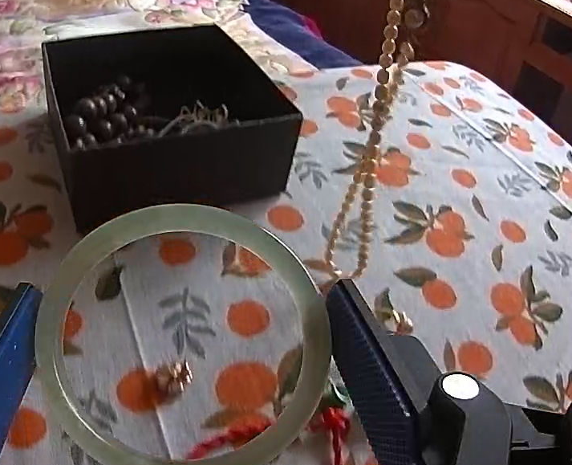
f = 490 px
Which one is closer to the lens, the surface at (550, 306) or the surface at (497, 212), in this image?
The surface at (550, 306).
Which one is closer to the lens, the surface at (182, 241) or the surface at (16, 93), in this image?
The surface at (182, 241).
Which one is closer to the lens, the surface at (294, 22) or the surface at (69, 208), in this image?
The surface at (69, 208).
